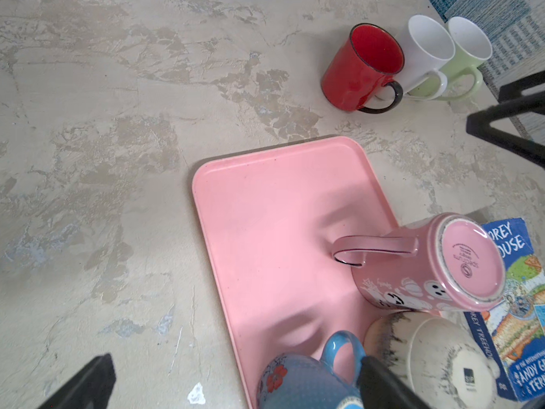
<question>Flicking between left and right images of a stereo camera here, which would appear to jump less: the pale green ceramic mug seen at (470, 40) or the pink mug seen at (433, 265)?</question>
<answer>The pale green ceramic mug.</answer>
<question>Tap the handle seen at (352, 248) on its left side, camera view. Does the handle end up farther or closer, relative to the pale green ceramic mug seen at (470, 40)?</question>
<answer>Closer.</answer>
<question>If the arm picks up objects in order from the left of the image to the right, which does it grab first, the pale green ceramic mug seen at (470, 40) or the handle?</question>
<answer>The handle.</answer>
<question>If this photo were flipped top-to-bottom, on which side would the pink mug seen at (433, 265) appear, left or right?</question>
<answer>Right.</answer>
<question>Taking image rows numbered from the bottom, is the row of the handle minus the row of the red mug seen at (359, 69) positive or negative?</question>
<answer>Negative.</answer>
<question>If the image is read out row by row starting from the top, is the red mug seen at (359, 69) reached before the handle?</question>
<answer>Yes.</answer>
